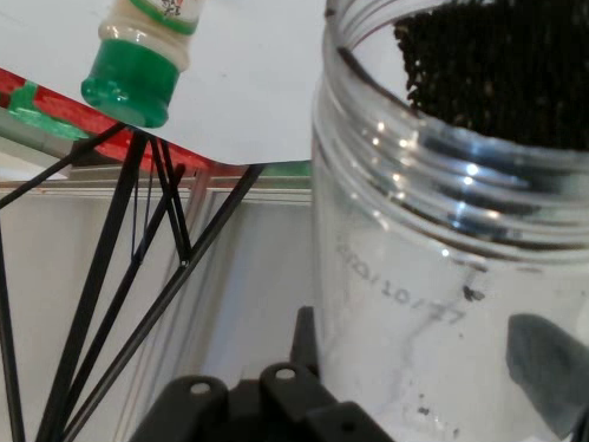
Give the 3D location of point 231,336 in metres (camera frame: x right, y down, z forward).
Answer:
(-0.093, 0.171, 1.056)

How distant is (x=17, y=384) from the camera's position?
88.9 cm

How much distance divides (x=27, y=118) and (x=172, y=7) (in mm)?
889

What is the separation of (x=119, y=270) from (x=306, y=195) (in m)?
0.381

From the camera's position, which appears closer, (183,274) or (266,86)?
(266,86)

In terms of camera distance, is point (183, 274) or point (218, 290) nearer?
point (183, 274)

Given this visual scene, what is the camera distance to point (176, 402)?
0.128 meters

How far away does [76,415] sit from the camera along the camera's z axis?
880 millimetres

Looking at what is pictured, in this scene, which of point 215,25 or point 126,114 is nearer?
point 126,114

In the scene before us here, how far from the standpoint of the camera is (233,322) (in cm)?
106.3

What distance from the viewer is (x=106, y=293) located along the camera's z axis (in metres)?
1.143

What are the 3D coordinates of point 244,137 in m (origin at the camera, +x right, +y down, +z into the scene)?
(-0.047, -0.079, 0.674)

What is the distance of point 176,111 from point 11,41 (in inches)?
5.82

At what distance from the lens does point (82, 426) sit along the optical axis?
88.2cm

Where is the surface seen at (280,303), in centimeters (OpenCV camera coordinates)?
(-2.0, 11.3, 98.4)

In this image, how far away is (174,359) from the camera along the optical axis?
3.655 ft

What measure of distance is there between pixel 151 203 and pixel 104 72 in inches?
35.77

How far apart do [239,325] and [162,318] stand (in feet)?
0.469

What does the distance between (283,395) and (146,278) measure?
111.1 cm

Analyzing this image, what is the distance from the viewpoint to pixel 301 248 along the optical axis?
983 mm

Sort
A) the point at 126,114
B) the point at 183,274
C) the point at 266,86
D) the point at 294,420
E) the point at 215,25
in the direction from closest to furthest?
1. the point at 294,420
2. the point at 126,114
3. the point at 215,25
4. the point at 266,86
5. the point at 183,274

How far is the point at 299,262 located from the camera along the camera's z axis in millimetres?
976

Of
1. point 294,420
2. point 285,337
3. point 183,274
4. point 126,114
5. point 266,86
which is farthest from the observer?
point 285,337
